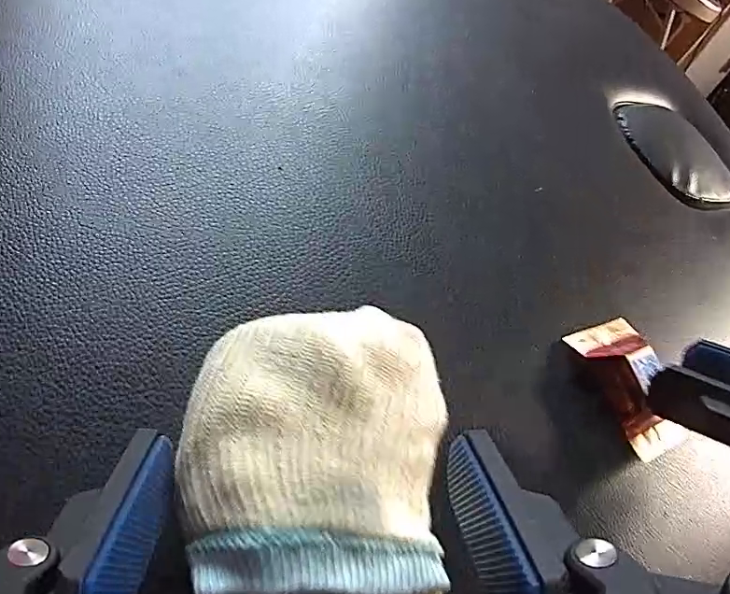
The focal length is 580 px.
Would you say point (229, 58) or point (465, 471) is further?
point (229, 58)

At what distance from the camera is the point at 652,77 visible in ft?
1.581

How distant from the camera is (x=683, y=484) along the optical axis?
0.213 m

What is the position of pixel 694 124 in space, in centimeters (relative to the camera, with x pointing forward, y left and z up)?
(46.6, -31.8, 16.0)

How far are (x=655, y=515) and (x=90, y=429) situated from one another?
0.207 m

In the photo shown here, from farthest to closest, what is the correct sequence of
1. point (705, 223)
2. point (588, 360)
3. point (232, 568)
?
point (705, 223) → point (588, 360) → point (232, 568)

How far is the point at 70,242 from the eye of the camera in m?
0.163

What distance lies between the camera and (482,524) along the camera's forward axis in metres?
0.098

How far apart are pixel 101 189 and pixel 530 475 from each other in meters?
0.177

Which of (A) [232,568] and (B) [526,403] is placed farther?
(B) [526,403]

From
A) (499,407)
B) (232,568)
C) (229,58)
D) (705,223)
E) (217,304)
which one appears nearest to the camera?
(232,568)

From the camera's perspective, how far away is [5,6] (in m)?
0.207

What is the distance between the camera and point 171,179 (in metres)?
0.192

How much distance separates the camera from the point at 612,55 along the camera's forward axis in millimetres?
462

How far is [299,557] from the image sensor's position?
0.109 meters

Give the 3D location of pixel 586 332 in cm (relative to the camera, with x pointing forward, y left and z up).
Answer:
(23.0, -9.4, -1.5)

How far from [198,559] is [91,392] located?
6.0 cm

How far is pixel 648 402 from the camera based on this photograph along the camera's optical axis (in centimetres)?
18.5

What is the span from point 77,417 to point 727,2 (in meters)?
2.128

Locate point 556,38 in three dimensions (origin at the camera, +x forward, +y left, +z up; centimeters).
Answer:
(41.7, -16.1, 20.8)

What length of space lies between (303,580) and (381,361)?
5.3cm

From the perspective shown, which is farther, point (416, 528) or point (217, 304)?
point (217, 304)

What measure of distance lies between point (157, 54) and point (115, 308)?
13.0 centimetres
